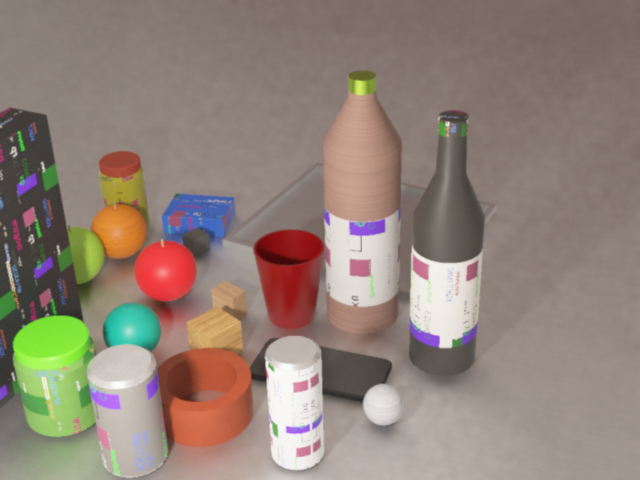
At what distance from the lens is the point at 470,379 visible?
3.688ft

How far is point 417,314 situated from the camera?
43.62 inches

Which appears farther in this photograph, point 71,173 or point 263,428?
point 71,173

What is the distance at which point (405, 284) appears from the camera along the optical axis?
4.214ft

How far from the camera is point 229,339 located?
115.0 centimetres

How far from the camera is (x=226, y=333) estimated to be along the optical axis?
1143 millimetres

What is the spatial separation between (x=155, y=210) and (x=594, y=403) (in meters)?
0.70

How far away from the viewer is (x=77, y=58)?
2007 millimetres

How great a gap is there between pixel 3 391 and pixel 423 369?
1.525 feet

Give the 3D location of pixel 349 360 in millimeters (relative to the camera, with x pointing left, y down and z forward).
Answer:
(-34, 137, 1145)

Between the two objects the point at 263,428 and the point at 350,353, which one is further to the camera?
the point at 350,353

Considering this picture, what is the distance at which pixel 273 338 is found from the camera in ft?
3.88

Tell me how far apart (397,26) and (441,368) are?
3.814ft

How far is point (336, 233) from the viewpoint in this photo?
1143 mm

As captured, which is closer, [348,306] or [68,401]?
[68,401]

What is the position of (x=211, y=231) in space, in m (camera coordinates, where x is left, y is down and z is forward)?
(0.151, -0.012, 1.399)

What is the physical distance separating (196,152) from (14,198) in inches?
23.73
